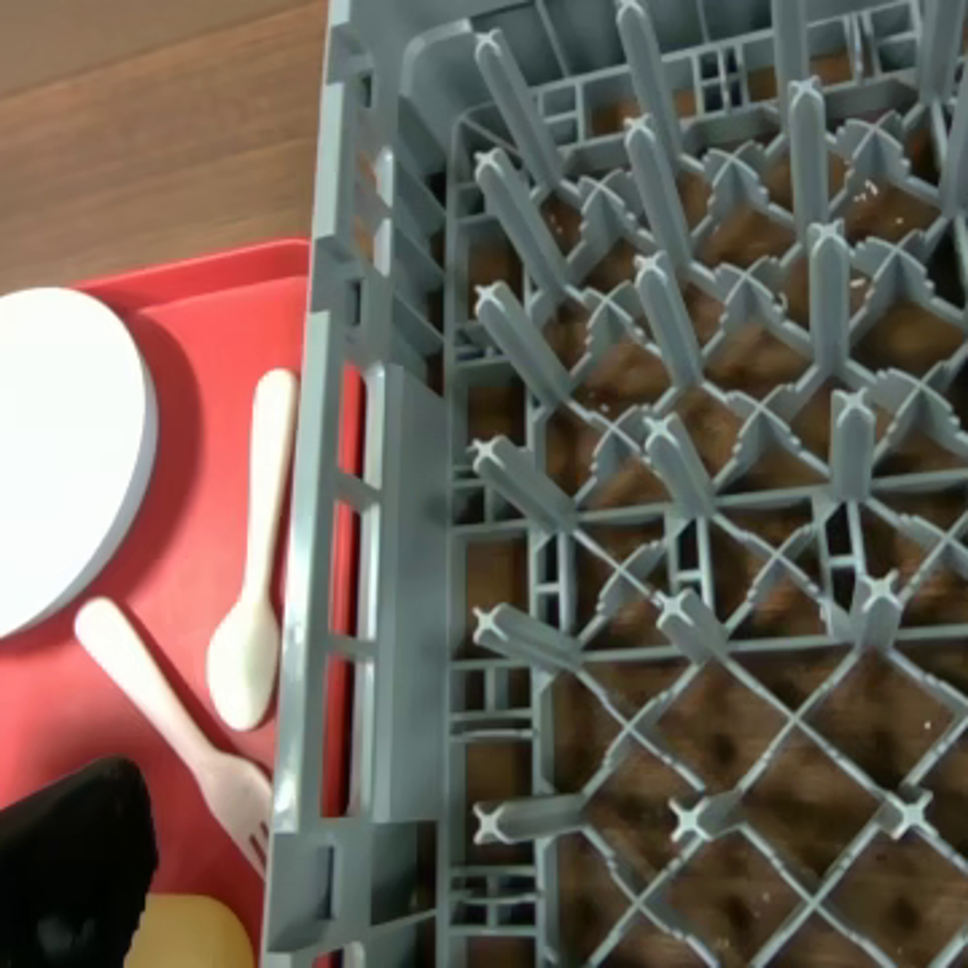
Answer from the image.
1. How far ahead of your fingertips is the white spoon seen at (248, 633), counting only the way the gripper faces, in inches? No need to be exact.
9 inches
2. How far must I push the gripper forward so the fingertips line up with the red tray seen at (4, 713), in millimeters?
241 millimeters
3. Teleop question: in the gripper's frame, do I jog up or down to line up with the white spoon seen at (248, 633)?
Down
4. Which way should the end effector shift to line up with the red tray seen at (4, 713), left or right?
Left
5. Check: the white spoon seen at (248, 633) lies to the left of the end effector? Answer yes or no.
Yes
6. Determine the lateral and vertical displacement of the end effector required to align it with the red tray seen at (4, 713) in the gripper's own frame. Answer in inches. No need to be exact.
10 inches left; 7 inches down
